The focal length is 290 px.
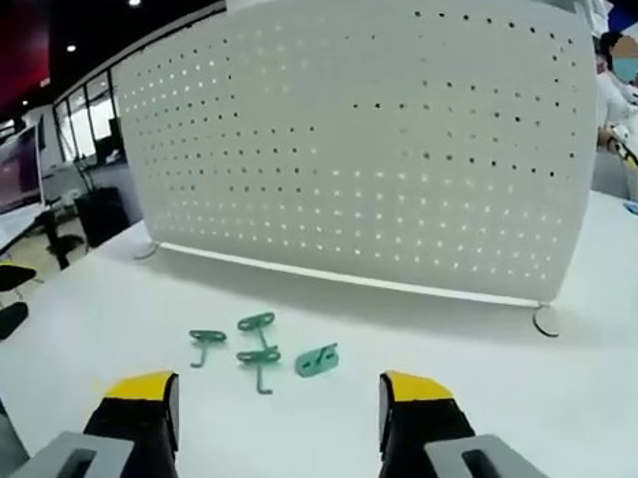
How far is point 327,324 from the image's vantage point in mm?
324

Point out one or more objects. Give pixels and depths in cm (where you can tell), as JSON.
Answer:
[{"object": "person", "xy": [619, 94]}, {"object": "white table", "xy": [492, 369], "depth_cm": 24.0}, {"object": "white perforated mounting plate", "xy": [370, 137], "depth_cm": 29.7}]

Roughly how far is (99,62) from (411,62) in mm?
5823

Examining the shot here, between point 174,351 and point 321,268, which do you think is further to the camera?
point 321,268

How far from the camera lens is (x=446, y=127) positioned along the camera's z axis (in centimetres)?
26.4

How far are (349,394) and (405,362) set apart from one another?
0.07 m

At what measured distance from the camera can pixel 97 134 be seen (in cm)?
399.6

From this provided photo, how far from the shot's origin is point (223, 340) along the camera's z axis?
0.989ft

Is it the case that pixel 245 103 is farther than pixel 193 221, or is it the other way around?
pixel 193 221

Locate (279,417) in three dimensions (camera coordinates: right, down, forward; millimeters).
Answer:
(-30, 157, 218)

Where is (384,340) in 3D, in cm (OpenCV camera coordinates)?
(7.4, 11.0, 29.6)

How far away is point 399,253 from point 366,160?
0.395ft

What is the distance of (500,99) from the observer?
227mm

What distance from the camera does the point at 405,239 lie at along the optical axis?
1.113ft

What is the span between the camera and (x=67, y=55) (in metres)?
2.60

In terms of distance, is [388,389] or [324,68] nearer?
[388,389]

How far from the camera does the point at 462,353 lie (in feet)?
0.88

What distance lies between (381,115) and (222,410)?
0.33m
